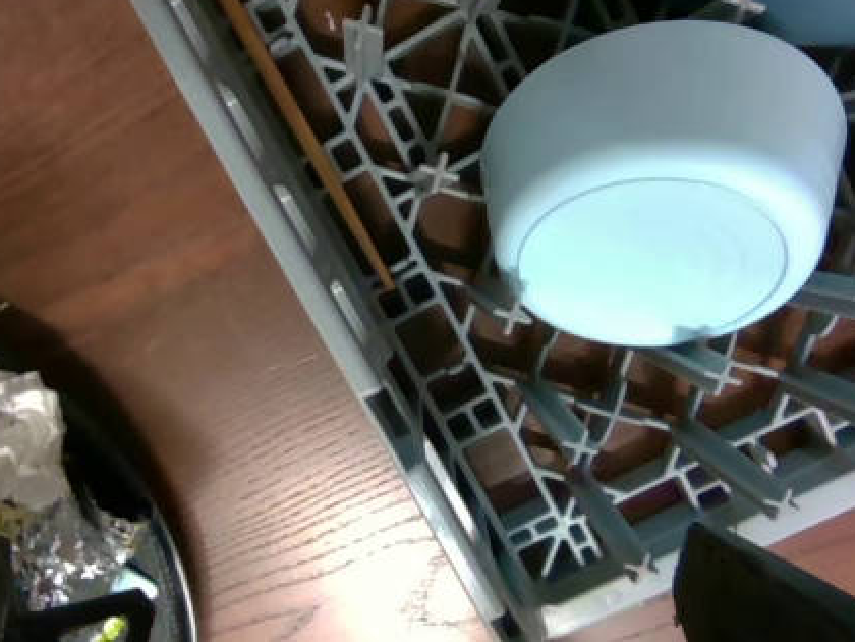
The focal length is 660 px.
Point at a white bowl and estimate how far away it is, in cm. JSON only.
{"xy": [664, 141], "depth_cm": 18.3}
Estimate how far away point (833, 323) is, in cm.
29.8
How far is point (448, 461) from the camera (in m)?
0.292
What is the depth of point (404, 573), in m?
0.347
